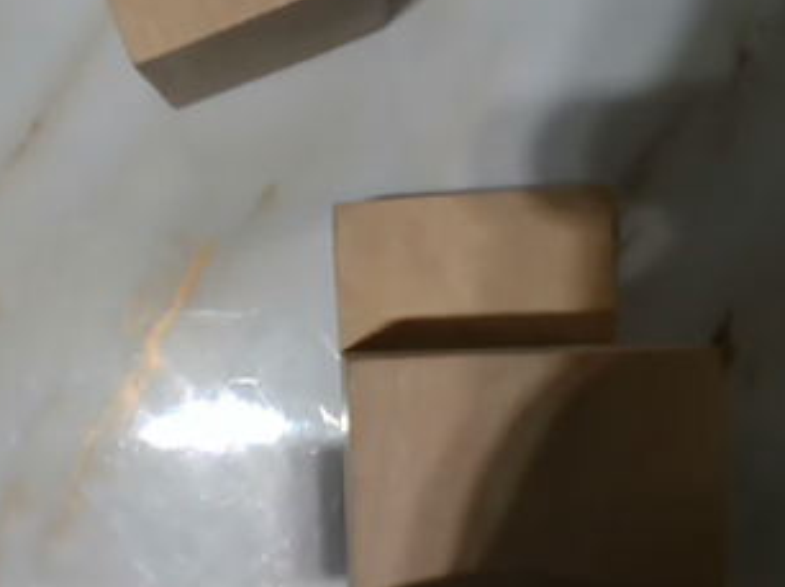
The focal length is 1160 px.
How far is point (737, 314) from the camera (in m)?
0.30
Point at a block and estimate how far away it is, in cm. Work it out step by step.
Location: (470, 267)
Endpoints: (336, 274), (613, 264)
Apparent size = √((613 - 336)² + (274 - 264)²) = 277 px
Physical size ≈ 5.6 cm
Distance = focal length · physical size / apparent size = 1160 · 5.6 / 277 = 23.5 cm
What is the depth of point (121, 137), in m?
0.30
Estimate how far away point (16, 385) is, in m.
0.30
